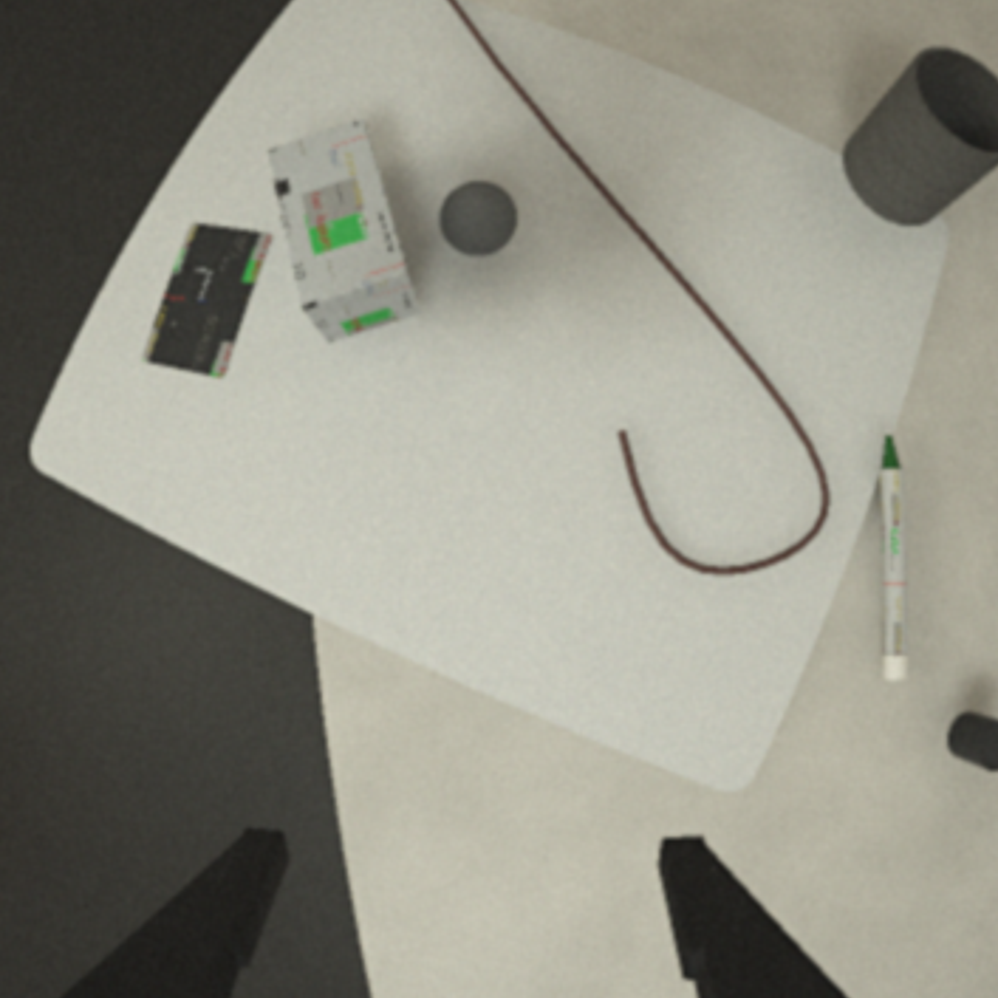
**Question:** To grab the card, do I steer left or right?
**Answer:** left

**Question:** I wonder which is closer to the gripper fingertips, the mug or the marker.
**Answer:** the marker

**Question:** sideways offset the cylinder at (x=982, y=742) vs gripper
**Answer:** 25.6 cm right

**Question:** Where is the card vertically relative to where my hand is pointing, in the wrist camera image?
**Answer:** 11.0 cm up

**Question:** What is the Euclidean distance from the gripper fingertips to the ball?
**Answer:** 29.7 cm

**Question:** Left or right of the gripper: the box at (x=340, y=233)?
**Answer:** left

